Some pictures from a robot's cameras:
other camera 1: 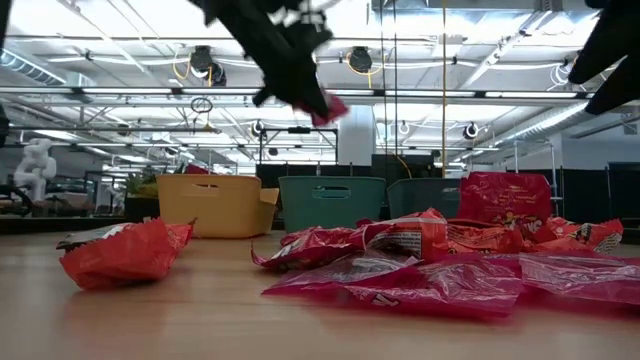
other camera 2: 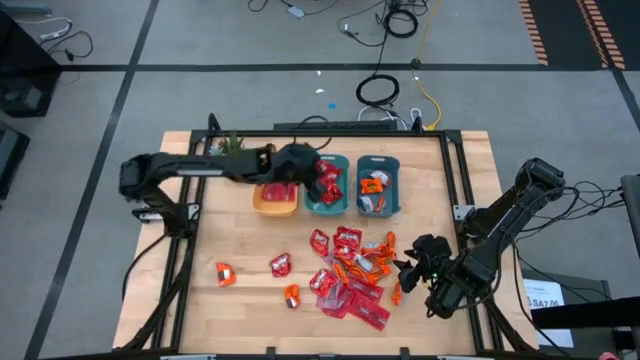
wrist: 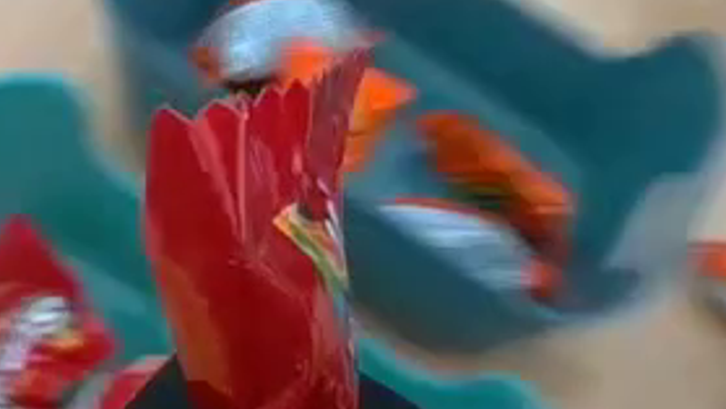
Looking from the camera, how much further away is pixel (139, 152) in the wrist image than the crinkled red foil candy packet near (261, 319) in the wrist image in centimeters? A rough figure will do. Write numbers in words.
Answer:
twenty-five centimetres
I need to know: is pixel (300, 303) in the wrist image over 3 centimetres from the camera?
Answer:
yep
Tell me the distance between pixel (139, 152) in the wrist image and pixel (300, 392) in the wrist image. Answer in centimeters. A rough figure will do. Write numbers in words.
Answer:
twenty-seven centimetres
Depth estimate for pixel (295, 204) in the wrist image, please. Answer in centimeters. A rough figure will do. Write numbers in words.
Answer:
eight centimetres
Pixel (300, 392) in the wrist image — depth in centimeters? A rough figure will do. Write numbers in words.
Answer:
seven centimetres
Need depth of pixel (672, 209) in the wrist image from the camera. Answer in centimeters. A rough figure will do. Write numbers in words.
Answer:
twenty-nine centimetres
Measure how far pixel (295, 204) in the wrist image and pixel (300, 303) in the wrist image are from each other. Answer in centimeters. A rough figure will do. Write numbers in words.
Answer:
one centimetre
